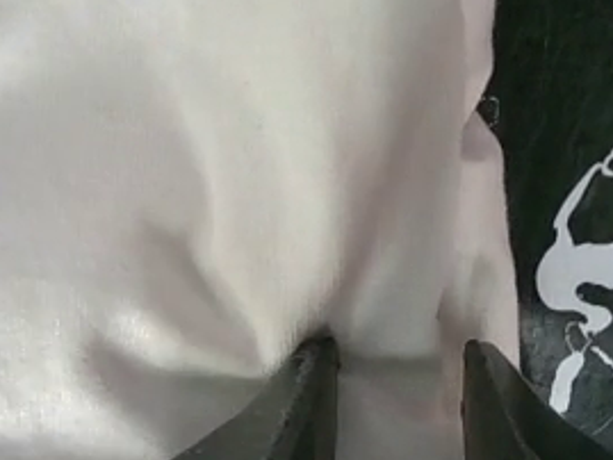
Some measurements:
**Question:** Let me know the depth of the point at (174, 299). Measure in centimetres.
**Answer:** Approximately 14.7 cm.

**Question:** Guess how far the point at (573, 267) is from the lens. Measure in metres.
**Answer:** Approximately 0.156 m.

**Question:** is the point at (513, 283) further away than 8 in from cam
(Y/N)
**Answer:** N.

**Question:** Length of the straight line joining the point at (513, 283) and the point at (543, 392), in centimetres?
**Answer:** Approximately 2.6 cm.

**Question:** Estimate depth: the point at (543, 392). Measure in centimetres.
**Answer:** Approximately 16.7 cm.

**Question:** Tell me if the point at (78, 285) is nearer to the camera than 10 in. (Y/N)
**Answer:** Y.

